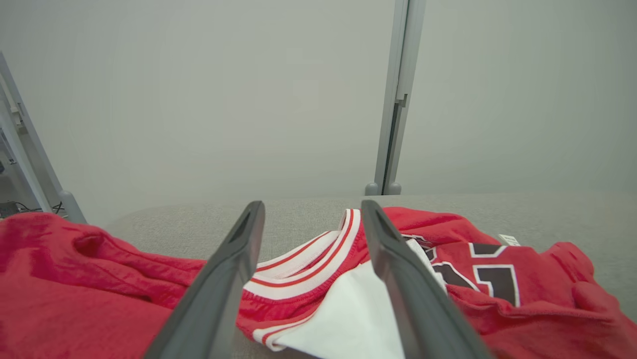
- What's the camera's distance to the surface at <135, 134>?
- about 638 millimeters
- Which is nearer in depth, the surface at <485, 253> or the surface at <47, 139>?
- the surface at <485, 253>
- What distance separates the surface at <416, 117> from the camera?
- about 661 millimeters
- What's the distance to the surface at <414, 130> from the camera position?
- about 677 millimeters
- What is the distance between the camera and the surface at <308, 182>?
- about 731 millimeters
